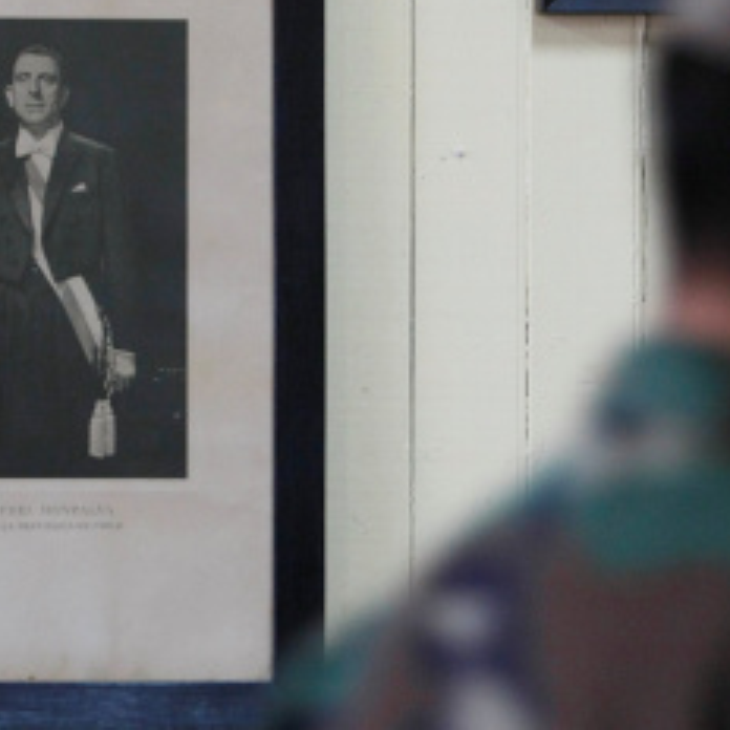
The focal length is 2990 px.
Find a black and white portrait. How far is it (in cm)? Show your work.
Position in the image: (20, 250)
Edges: (17, 476), (20, 20)
Size in the image = √((20 - 17)² + (476 - 20)²) = 456 px
Actual size ≈ 29.0 cm
Distance = focal length × actual size / size in the image = 2990 × 29.0 / 456 = 190.2 cm
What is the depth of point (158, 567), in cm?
189.4
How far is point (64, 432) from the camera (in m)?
1.900
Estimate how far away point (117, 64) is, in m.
1.898
